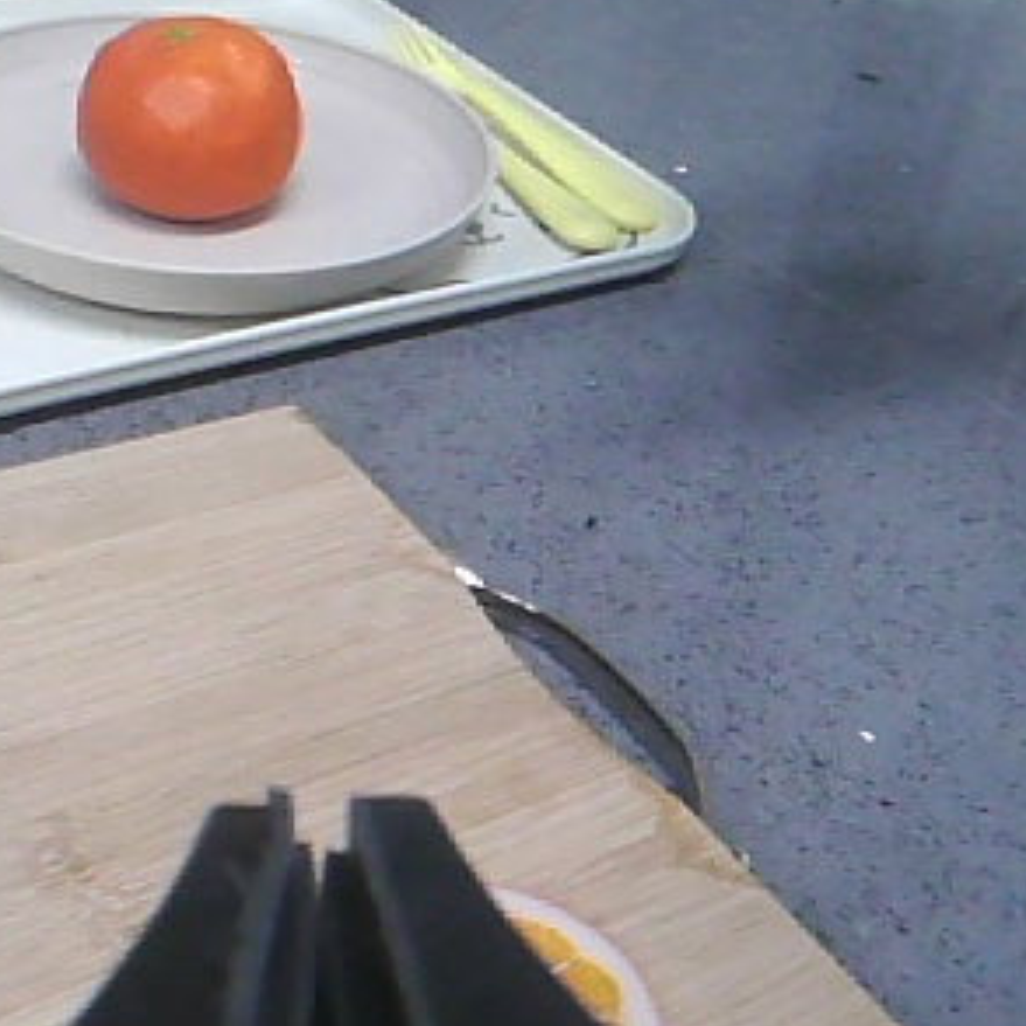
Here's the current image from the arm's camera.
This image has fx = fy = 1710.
What is the distance between the camera and the plate at (390, 187)? Reply in plain English.
The distance from the camera to the plate at (390, 187) is 23.6 inches.
Depth estimate for the orange at (187, 110), please. Reply in plain English.
The camera sees the orange at (187, 110) at a depth of 20.5 inches.
Could a parallel gripper set to 5 inches close around the orange at (187, 110)?
Yes.
